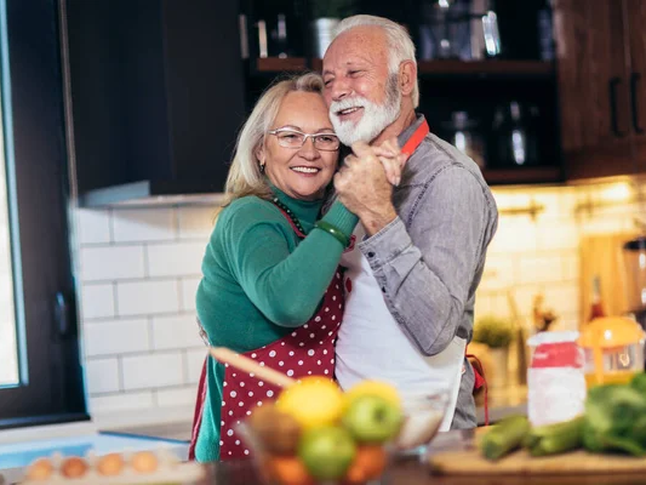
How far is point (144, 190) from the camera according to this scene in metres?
2.98

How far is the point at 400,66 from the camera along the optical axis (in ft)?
7.65

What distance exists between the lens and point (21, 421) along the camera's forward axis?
334 centimetres

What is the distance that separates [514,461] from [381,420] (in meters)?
0.34

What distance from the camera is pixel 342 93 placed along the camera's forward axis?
2.29m

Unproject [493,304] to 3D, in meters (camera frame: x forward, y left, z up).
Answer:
(4.19, -0.67, -0.25)

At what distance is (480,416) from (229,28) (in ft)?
4.75

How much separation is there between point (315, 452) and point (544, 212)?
3.24m

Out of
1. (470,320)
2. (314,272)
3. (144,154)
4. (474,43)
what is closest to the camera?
(314,272)

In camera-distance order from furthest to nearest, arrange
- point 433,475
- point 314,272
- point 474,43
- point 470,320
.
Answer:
point 474,43 > point 470,320 > point 314,272 > point 433,475

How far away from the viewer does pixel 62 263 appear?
136 inches

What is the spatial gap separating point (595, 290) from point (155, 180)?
1.81m

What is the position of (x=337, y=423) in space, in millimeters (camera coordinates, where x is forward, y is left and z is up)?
(1292, -18, -220)

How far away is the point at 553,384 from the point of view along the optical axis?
1704 mm

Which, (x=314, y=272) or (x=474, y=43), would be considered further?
(x=474, y=43)

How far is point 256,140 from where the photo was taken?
2.33 m

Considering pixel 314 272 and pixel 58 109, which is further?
pixel 58 109

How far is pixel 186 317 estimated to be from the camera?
3.58 meters

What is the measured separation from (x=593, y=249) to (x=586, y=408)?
9.42 feet

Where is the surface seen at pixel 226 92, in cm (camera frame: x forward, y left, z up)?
(315, 29, 44)

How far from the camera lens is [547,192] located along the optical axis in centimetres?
433

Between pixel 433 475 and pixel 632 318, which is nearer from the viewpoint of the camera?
pixel 433 475

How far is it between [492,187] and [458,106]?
41cm
